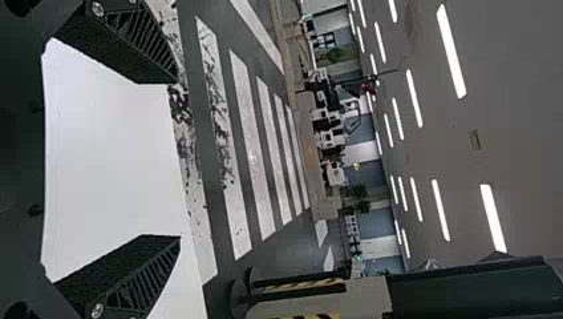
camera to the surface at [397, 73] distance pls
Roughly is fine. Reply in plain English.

The surface at [397, 73] sits about 24 ft away.

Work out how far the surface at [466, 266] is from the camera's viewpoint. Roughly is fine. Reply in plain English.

5 ft from the camera.

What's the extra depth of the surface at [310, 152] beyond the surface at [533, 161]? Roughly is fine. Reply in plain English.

By about 15 ft.

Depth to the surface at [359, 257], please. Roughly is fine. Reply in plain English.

It's roughly 43 ft from the lens.

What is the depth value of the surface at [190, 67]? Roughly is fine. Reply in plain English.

8 ft.

